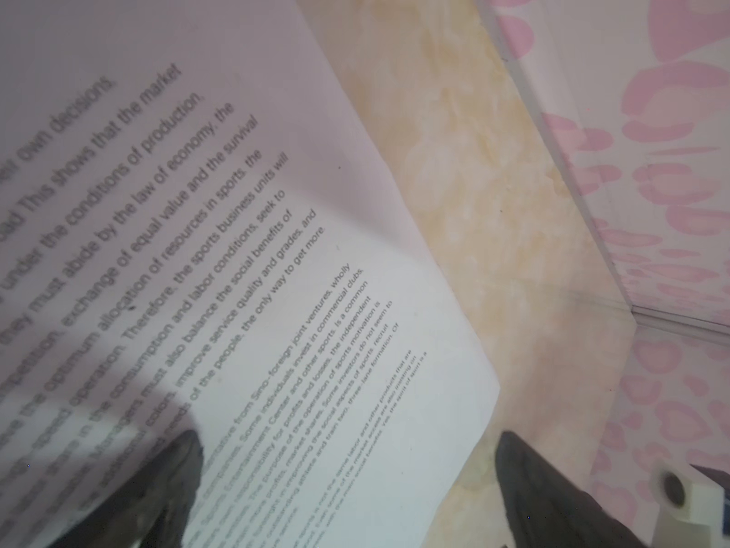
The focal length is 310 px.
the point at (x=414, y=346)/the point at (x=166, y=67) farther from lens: point at (x=414, y=346)
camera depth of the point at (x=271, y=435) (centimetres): 11.2
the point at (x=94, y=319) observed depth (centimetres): 7.0
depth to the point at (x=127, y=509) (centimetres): 6.2
